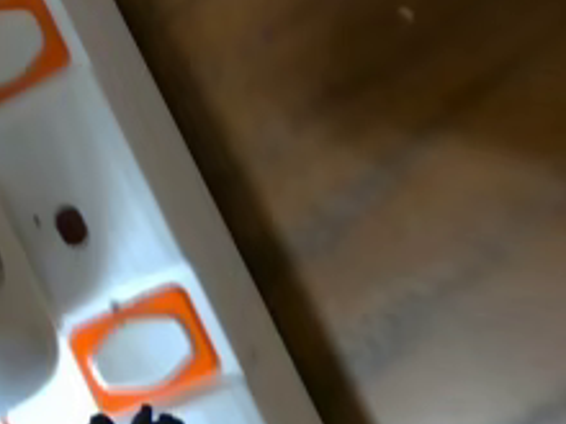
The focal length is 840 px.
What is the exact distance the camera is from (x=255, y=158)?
14.3 centimetres

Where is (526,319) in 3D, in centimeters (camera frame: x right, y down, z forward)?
(3.5, 1.6, 13.4)

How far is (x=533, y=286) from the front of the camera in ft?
0.437

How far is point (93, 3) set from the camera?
135 mm

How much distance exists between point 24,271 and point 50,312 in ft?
0.038

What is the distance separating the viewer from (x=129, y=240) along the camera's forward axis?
131 mm

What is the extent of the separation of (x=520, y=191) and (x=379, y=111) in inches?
0.91

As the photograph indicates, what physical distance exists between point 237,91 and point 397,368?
52 mm

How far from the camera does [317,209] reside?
141 mm

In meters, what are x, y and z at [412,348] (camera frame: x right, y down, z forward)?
(0.020, 0.022, 0.141)

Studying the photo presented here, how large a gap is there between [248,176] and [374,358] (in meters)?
0.036

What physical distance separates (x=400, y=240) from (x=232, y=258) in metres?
0.027

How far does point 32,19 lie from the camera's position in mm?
128

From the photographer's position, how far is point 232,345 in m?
0.134

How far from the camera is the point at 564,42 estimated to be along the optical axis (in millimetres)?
123

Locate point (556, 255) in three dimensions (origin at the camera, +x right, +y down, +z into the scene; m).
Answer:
(0.038, 0.006, 0.131)

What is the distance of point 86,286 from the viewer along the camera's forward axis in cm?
13.0

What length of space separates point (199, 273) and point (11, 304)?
0.032 m
